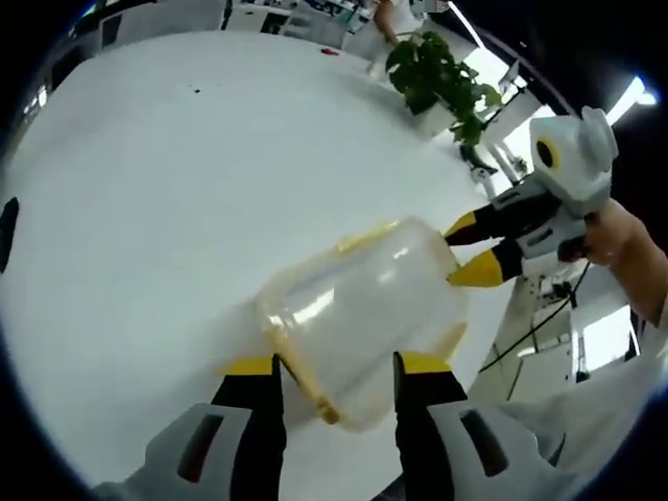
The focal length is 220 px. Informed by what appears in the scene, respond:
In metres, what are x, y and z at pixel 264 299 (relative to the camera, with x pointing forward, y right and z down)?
(0.172, -0.061, 0.039)

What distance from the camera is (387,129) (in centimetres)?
43.8

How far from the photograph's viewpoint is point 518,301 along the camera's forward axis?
2.31m

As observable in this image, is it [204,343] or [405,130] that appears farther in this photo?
[405,130]

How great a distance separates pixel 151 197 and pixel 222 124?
0.14 meters

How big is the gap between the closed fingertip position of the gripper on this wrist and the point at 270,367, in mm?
46

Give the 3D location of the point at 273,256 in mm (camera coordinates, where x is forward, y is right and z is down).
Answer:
(195, -59, 5)

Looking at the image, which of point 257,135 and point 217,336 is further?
point 257,135

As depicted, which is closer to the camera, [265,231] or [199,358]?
[199,358]

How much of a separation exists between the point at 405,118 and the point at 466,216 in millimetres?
497

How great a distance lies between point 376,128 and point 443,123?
226 mm

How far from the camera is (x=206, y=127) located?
0.706 ft

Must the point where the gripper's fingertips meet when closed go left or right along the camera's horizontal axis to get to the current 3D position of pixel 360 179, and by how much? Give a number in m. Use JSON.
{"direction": "right", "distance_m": 0.033}

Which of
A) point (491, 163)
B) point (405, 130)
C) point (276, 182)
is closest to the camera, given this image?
point (276, 182)

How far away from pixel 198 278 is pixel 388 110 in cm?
60.4

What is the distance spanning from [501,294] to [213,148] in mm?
582

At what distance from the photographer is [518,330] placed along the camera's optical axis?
79.76 inches

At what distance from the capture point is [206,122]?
0.716 feet

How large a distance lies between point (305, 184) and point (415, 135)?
0.43m

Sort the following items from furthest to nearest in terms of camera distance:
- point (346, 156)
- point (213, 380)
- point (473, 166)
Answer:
point (473, 166) → point (346, 156) → point (213, 380)

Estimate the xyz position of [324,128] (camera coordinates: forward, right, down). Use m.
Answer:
(0.322, -0.025, -0.199)

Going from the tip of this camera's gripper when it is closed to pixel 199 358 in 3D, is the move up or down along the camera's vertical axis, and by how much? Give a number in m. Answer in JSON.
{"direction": "down", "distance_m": 0.030}

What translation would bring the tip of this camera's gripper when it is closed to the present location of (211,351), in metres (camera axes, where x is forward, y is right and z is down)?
(0.011, -0.095, 0.025)

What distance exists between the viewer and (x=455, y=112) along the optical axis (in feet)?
1.49

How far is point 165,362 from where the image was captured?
0.11m

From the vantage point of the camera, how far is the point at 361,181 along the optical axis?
303mm

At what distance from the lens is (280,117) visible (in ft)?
0.94
